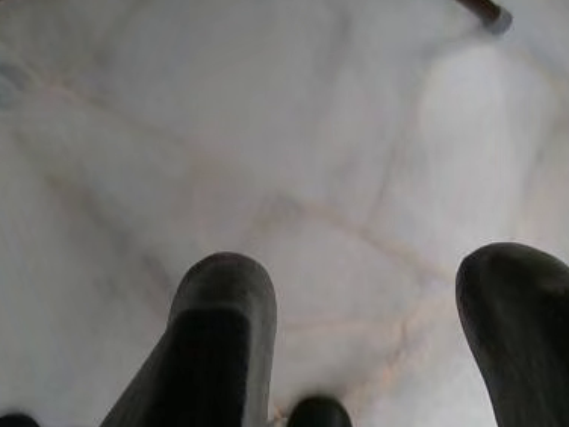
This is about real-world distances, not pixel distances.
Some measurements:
Between the point at [383, 147] and the point at [143, 111], what's the distance?

Roughly 27.4 cm.

Quick check: how far is the point at [138, 115] from the point at [6, 398]?

Roughly 34.0 cm.

Estimate depth: the point at [6, 398].

Roughly 63.4 cm.

